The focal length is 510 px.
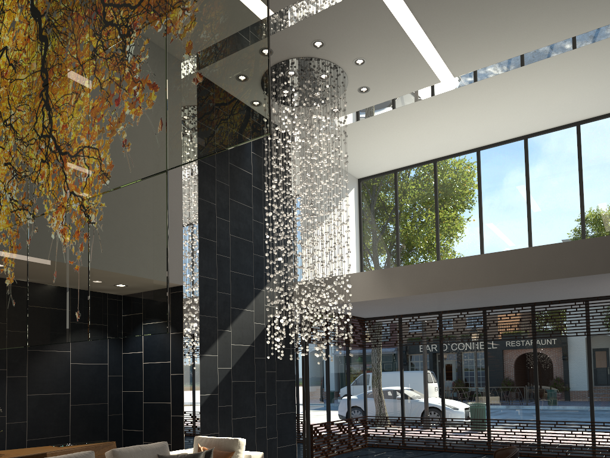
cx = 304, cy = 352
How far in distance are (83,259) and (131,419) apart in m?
5.85

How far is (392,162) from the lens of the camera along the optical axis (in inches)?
419

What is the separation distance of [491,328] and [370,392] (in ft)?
9.45

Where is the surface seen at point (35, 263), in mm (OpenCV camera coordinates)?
(-1174, -386, 2236)

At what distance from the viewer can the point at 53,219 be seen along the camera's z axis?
7.12 ft

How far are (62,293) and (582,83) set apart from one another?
8726 mm

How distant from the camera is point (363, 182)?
37.5ft

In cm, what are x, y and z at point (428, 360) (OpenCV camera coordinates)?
(252, 16, 1047)

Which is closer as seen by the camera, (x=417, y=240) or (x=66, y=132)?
(x=66, y=132)

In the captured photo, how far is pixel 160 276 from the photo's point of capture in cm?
178

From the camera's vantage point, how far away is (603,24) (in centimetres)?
657

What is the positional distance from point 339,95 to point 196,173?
2679 millimetres

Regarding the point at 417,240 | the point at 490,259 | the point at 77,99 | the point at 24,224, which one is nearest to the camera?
the point at 77,99

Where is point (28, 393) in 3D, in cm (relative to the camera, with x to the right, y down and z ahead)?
(-347, 52, 646)

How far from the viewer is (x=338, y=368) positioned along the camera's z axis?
10371mm

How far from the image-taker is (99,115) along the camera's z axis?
201 centimetres

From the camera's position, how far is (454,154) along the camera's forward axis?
10282 millimetres

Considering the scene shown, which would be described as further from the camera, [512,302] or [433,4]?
[512,302]

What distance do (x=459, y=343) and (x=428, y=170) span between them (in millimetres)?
3638

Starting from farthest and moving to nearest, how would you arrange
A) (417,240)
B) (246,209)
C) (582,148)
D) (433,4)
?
(417,240) → (582,148) → (246,209) → (433,4)

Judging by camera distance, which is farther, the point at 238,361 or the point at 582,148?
the point at 582,148

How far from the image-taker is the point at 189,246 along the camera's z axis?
710 cm

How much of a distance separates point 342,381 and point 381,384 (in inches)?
40.4
